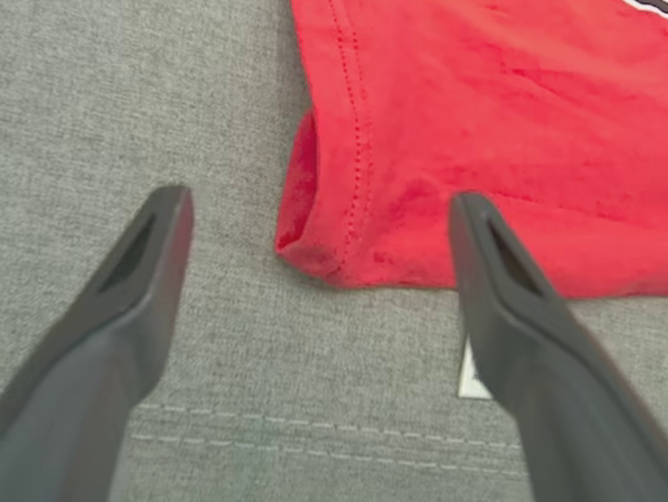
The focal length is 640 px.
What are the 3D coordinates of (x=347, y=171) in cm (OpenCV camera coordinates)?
(0.3, -2.0, 16.0)

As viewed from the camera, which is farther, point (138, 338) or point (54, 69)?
point (54, 69)

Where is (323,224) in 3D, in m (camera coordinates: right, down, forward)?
(-0.003, -0.007, 0.157)

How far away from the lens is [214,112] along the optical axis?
17.5cm

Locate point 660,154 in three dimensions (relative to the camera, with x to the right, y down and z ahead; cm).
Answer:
(11.1, -3.3, 22.0)

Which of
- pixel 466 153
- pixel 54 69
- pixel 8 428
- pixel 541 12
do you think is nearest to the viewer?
pixel 8 428

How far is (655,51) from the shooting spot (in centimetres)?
24.6

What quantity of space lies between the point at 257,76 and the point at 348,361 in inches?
3.36

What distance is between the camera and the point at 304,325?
171mm

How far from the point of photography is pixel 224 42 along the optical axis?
18.3 cm

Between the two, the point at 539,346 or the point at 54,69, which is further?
the point at 54,69

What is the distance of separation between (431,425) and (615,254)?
75 millimetres

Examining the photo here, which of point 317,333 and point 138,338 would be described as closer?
point 138,338

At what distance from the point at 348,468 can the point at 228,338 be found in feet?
0.162

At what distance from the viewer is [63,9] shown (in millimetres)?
168

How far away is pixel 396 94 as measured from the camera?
17.9 cm

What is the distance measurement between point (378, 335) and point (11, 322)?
93 mm

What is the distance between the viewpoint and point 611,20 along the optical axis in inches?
9.59

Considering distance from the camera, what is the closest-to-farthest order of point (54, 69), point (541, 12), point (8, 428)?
point (8, 428) → point (54, 69) → point (541, 12)

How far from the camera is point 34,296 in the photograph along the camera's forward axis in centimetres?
15.0

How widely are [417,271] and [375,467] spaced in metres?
0.054

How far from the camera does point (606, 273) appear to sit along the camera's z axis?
19.5cm

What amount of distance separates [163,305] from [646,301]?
0.175 m
